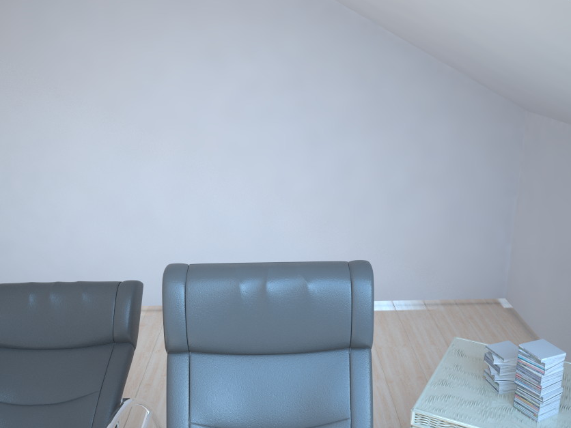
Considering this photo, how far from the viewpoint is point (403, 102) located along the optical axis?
426 cm

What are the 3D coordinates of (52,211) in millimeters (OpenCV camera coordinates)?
(-1677, -13, 4435)

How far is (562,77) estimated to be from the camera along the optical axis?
2289 millimetres

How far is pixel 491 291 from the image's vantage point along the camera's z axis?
15.4 feet

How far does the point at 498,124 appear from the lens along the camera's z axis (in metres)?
4.31

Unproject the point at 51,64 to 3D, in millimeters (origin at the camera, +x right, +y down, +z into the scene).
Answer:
(-1564, -999, 4142)

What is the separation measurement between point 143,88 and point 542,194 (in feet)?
9.18

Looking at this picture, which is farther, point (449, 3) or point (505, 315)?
point (505, 315)

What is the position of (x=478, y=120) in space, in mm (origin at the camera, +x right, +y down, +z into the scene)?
(1377, -667, 4298)

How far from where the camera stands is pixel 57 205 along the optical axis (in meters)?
4.42

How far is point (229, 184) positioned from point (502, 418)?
256 centimetres

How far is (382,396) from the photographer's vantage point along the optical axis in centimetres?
351

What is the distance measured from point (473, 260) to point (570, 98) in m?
2.12

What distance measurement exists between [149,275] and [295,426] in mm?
2786

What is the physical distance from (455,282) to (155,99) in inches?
103

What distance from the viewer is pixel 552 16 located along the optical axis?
1542 mm

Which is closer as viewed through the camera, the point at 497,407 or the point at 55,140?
the point at 497,407

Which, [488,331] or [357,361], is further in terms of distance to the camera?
[488,331]

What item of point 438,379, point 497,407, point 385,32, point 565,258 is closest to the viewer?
point 497,407

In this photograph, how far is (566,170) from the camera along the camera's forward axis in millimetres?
3690

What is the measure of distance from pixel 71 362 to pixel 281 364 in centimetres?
106

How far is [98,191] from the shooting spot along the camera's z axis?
4.40 metres

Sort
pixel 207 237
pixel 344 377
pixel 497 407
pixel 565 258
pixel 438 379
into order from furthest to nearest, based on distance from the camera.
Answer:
pixel 207 237, pixel 565 258, pixel 438 379, pixel 497 407, pixel 344 377
